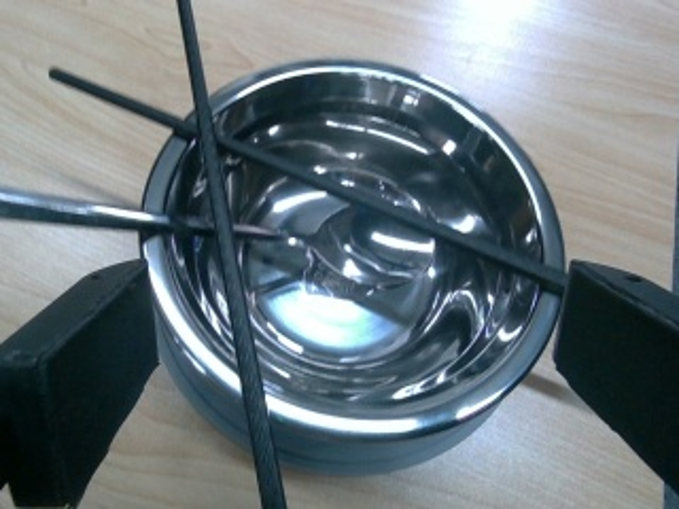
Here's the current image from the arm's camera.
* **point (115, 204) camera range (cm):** 19.2
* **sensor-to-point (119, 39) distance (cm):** 23.1
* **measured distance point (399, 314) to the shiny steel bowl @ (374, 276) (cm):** 1.8
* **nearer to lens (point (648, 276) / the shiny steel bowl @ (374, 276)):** shiny steel bowl @ (374, 276)
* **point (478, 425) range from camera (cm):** 17.3
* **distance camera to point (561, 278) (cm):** 14.4
